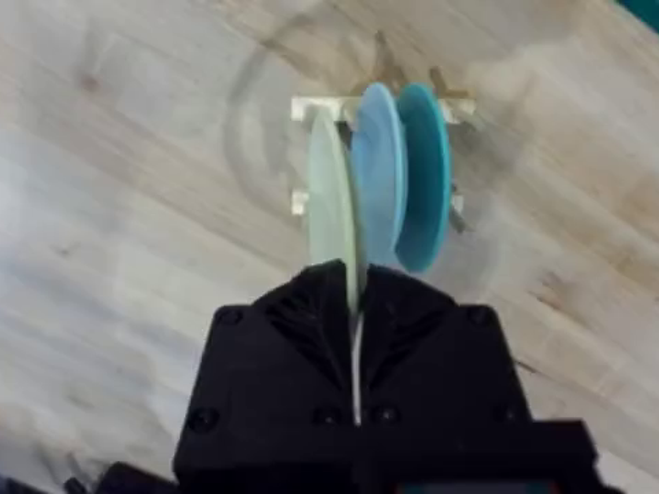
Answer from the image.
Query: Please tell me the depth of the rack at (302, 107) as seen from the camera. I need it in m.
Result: The depth is 0.336 metres.
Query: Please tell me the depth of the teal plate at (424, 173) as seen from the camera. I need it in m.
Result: The depth is 0.272 metres.
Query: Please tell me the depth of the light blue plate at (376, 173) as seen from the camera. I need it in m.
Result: The depth is 0.294 metres.
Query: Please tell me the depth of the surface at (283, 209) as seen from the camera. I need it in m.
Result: The depth is 0.381 metres.
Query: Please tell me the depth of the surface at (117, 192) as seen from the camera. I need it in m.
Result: The depth is 0.374 metres.
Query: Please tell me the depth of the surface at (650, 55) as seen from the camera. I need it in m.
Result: The depth is 0.341 metres.
